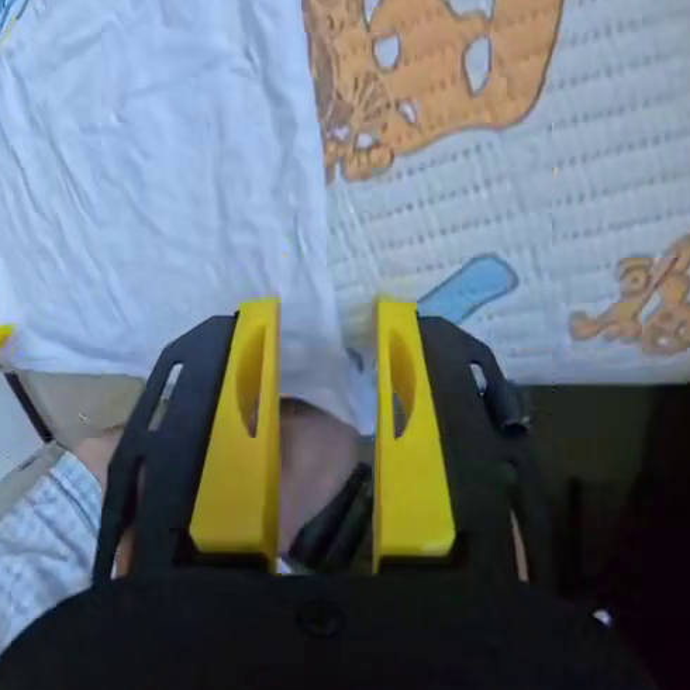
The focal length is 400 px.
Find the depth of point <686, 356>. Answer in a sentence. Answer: The distance from the camera to point <686, 356> is 0.126 m.
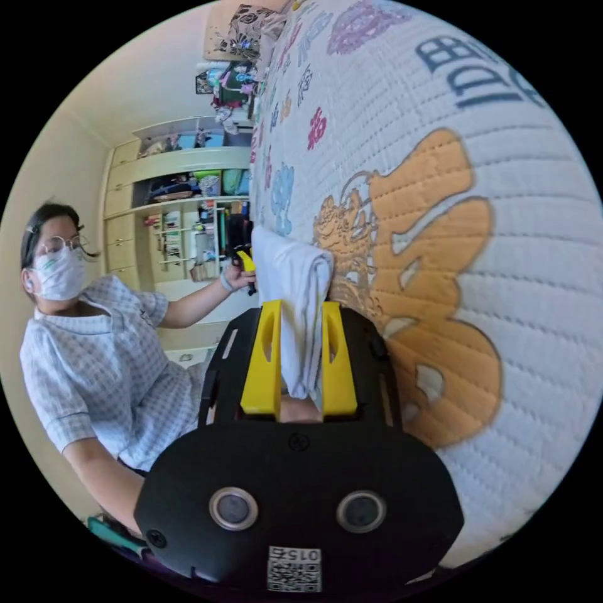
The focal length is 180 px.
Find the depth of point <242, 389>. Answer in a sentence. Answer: The distance from the camera to point <242, 389> is 0.065 m.
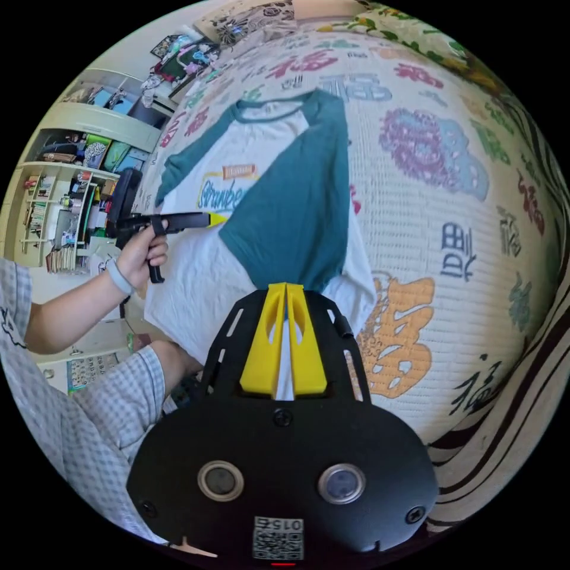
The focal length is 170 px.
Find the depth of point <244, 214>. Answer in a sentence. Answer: The distance from the camera to point <244, 214> is 0.236 m.
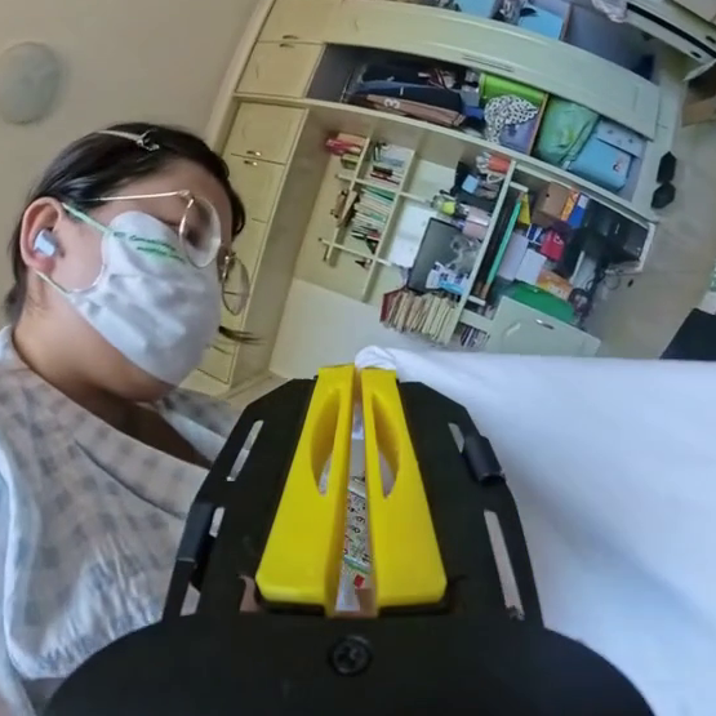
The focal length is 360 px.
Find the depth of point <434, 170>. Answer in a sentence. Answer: The distance from the camera to point <434, 170> is 2.144 m.
